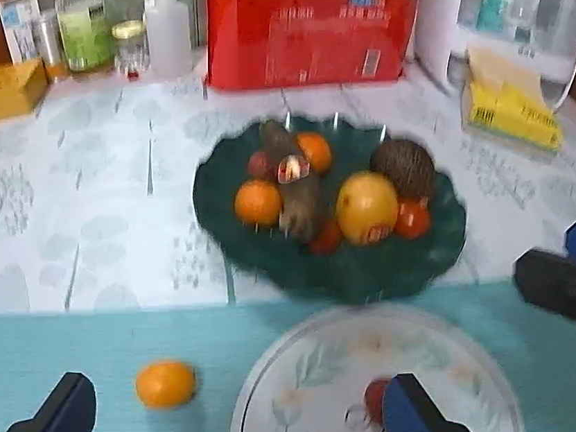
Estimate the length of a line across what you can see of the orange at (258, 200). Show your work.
Physical size ≈ 3.5 cm
Edge pixels: (256, 224), (260, 181)
Size in pixels = √((260 - 256)² + (224 - 181)²) = 43 px
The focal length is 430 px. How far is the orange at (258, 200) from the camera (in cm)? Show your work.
Depth = focal length × physical size / size in pixels = 430 × 3.5 / 43 = 35.0 cm
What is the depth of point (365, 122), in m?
0.477
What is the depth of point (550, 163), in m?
0.436
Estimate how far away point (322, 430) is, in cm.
24.8
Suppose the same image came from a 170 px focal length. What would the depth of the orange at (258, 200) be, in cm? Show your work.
Depth = focal length × physical size / size in pixels = 170 × 3.5 / 43 = 13.8 cm
